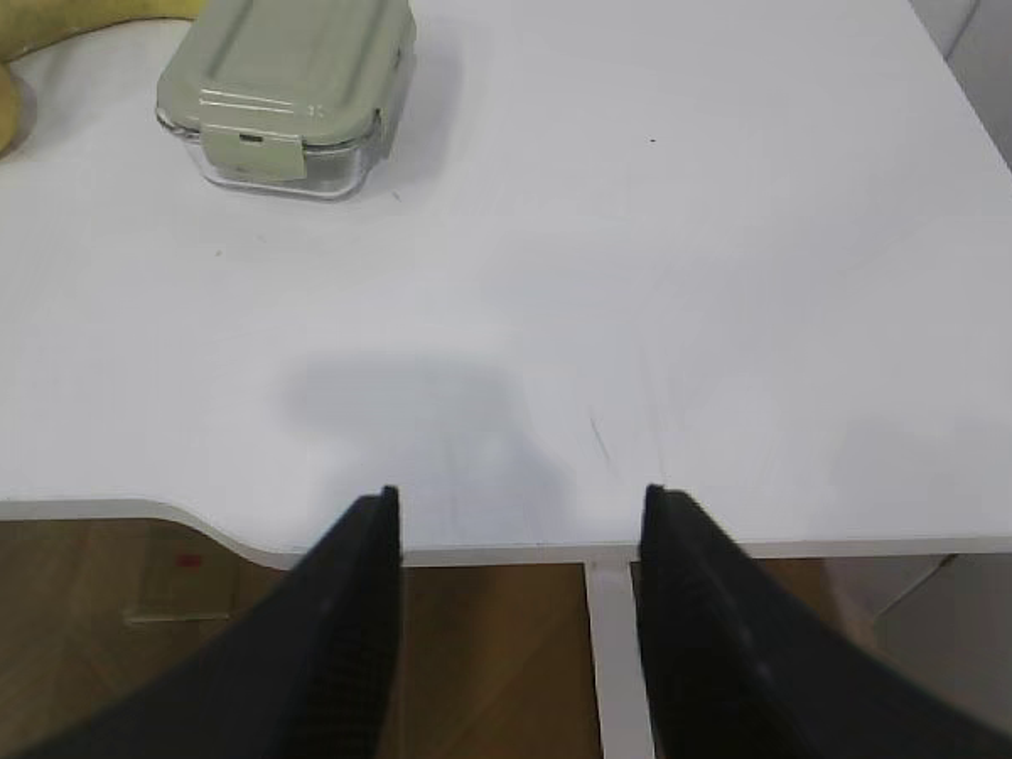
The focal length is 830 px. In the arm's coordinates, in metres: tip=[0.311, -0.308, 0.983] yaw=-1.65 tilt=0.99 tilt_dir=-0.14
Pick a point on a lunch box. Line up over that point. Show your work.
Lunch box: at (289, 83)
Where the gripper would land: (463, 751)
Offset right in the image ≈ -0.089 m
Offset up in the image ≈ 0.283 m
Image right, in the arm's axes = (cos(yaw), sin(yaw)) = (cos(-1.65), sin(-1.65)) = (-0.079, -0.997)
Image up, in the arm's axes = (-sin(yaw), cos(yaw)) = (0.997, -0.079)
Move = offset right · image right + offset up · image up = -0.089 · (-0.079, -0.997) + 0.283 · (0.997, -0.079) = (0.289, 0.066) m
New position = tip + move = (0.311, -0.308) + (0.289, 0.066) = (0.600, -0.242) m
Length of the move = √(0.289² + 0.066²) = 0.296 m
Already lined up (within 0.02 m)? 0.296 ≥ 0.02, so no
